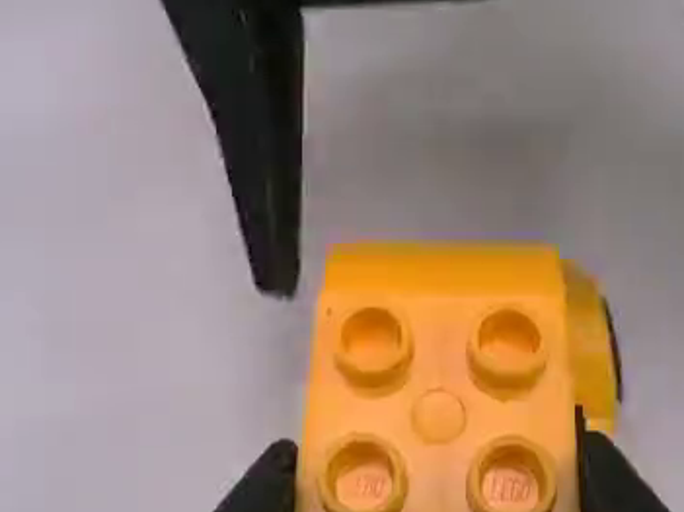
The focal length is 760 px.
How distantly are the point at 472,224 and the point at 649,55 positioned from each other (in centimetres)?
8.8

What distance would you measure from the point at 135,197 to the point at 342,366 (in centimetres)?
17.8

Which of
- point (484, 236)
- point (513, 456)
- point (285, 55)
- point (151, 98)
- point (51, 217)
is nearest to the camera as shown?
point (513, 456)

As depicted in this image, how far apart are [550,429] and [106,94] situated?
0.783ft

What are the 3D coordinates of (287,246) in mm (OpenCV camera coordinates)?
(-10, -2, 143)

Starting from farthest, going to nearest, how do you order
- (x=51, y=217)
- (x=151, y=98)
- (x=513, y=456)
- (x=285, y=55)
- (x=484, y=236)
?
(x=151, y=98)
(x=51, y=217)
(x=484, y=236)
(x=285, y=55)
(x=513, y=456)

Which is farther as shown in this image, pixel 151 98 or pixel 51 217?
pixel 151 98

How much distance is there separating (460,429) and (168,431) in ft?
0.447

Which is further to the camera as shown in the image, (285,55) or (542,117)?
(542,117)

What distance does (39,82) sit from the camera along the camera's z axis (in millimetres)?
295

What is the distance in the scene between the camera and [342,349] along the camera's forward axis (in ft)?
0.307

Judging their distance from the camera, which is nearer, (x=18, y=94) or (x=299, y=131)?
(x=299, y=131)

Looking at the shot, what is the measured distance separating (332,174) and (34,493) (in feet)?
0.390

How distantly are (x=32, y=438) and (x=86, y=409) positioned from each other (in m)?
0.015

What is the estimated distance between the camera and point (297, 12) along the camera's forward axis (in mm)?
174

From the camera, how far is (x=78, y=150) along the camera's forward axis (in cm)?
27.2

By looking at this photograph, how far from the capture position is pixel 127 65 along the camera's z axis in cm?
29.1

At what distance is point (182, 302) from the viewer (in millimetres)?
229

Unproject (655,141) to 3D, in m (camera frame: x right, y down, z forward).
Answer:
(0.096, -0.035, 0.222)

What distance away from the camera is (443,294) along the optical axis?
9.8cm

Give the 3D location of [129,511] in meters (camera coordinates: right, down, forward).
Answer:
(-0.052, 0.063, 0.199)

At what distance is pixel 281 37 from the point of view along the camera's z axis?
15.7 cm

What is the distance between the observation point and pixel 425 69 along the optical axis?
0.846 feet
